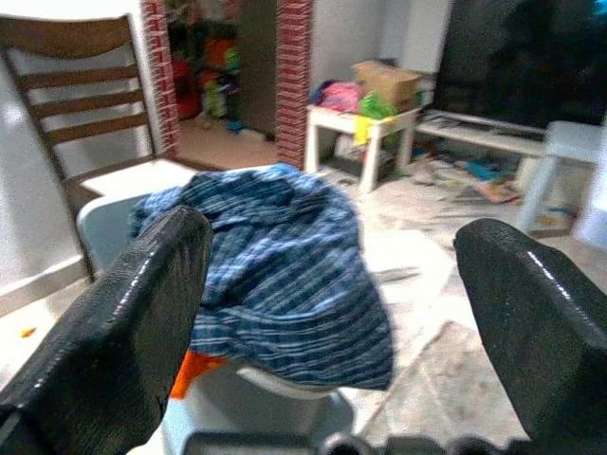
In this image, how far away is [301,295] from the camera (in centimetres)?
36.0

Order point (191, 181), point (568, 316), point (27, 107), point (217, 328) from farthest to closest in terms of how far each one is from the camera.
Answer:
point (27, 107) → point (191, 181) → point (217, 328) → point (568, 316)

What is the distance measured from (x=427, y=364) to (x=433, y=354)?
5.1 cm

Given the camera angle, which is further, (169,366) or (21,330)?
(21,330)

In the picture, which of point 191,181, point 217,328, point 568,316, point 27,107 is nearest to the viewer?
point 568,316

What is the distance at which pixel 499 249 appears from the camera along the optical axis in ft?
0.267

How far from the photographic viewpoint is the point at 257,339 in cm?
35.5

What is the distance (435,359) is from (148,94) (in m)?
1.247

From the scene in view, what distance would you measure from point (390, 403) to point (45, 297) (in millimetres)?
1126

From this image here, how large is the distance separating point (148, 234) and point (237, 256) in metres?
0.294

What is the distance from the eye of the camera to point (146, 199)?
17.93 inches

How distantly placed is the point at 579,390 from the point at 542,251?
1.00 inches

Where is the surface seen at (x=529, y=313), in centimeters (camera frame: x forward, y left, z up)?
(7.2, -4.2, -1.6)

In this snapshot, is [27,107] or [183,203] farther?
[27,107]

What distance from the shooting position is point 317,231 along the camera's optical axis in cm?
39.0

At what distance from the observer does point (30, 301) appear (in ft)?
4.080

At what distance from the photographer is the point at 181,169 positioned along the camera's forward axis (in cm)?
121.4

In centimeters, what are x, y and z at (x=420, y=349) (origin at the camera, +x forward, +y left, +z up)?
(116.3, -35.2, -37.4)

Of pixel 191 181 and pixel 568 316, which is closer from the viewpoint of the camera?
pixel 568 316

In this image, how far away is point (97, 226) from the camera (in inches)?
22.02

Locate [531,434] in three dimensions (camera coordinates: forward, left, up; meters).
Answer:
(0.069, -0.041, -0.037)

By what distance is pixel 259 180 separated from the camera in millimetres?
407

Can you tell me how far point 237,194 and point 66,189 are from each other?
893 millimetres
